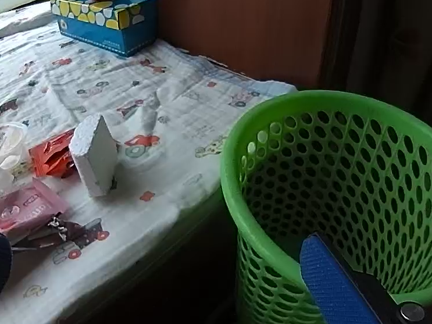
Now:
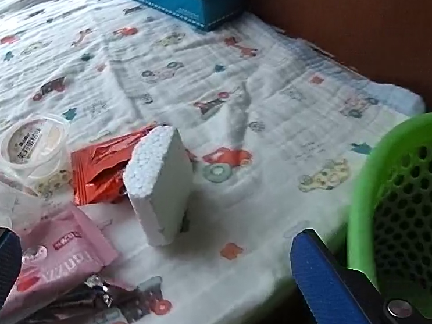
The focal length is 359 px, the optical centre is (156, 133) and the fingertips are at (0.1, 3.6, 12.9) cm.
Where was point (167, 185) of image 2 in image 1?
[99, 151]
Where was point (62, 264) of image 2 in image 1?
[31, 212]
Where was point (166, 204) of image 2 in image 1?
[99, 166]
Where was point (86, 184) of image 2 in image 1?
[42, 165]
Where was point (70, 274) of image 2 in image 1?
[37, 217]
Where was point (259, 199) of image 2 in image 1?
[165, 165]
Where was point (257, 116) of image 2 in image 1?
[164, 112]
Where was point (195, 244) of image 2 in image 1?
[122, 195]
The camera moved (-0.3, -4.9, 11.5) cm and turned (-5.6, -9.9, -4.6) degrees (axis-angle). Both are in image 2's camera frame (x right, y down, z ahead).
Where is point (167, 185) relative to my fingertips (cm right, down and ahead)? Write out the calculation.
Match in image 1: (99, 151)
Lens distortion: small
Without the rotation = (99, 151) rotated by (5.6, 9.9, 4.6) degrees = (162, 114)
Parallax in y = 114 - 185 = -71 px
Pixels from centre = 114 - 133 = -19 px
Depth = (focal length × move down - pixels from centre × move ahead) / parallax = (359 × (-4.9) - (-19) × 11.5) / (-71) = (-1759.1 - (-218.5)) / (-71) = -1540.6 / (-71) = 21.7 cm
Right of the camera = (x - centre x) × depth / focal length = (167 - 156) × 21.7 / 359 = 0.7 cm
Down from the camera = (y - centre y) × depth / focal length = (185 - 133) × 21.7 / 359 = 3.1 cm
Offset = (right, down, depth) - fingertips = (0.7, 3.1, 21.7) - (0.1, 3.6, 12.9) = (0.6, -0.5, 8.8) cm
Between the fingers? no
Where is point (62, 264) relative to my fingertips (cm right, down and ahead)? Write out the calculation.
Match in image 1: (31, 212)
Lens distortion: significant, but it mostly cancels in the depth
Without the rotation = (31, 212) rotated by (5.6, 9.9, 4.6) degrees = (94, 166)
Parallax in y = 166 - 264 = -98 px
Pixels from centre = 166 - 133 = 33 px
Depth = (focal length × move down - pixels from centre × move ahead) / parallax = (359 × (-4.9) - 33 × 11.5) / (-98) = (-1759.1 - 379.5) / (-98) = -2138.6 / (-98) = 21.8 cm
Right of the camera ≈ -6.1 cm
Down from the camera ≈ 8.5 cm
Offset = (right, down, depth) - fingertips = (-6.1, 8.5, 21.8) - (0.1, 3.6, 12.9) = (-6.2, 4.9, 8.9) cm
Between the fingers? no
